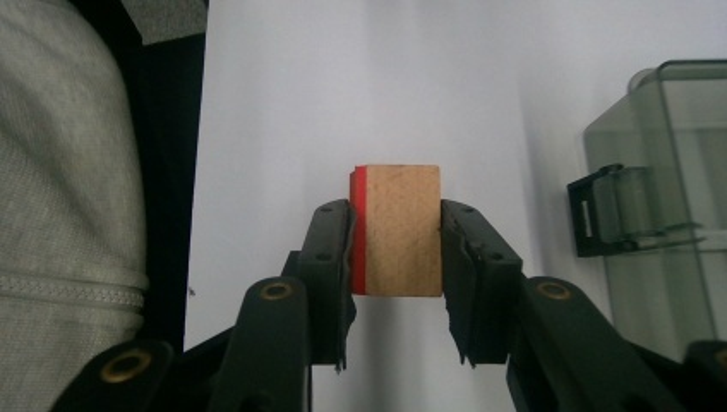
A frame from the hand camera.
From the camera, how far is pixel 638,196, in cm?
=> 10.5 cm
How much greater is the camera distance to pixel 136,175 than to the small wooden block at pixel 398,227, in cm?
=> 12.4 cm
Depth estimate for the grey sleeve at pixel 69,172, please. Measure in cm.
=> 18.5 cm
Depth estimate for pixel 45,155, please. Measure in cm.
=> 17.5 cm
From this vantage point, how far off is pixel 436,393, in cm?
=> 12.7 cm
